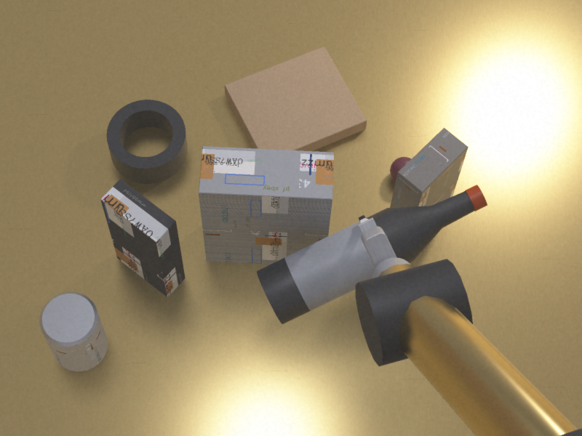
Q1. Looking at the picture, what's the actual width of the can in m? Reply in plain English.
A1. In reality, the can is 0.07 m wide.

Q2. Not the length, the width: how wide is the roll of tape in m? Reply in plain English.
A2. The real-world width of the roll of tape is close to 0.11 m.

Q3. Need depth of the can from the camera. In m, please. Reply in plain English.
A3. Along the camera's viewing axis, the can is 1.49 m out.

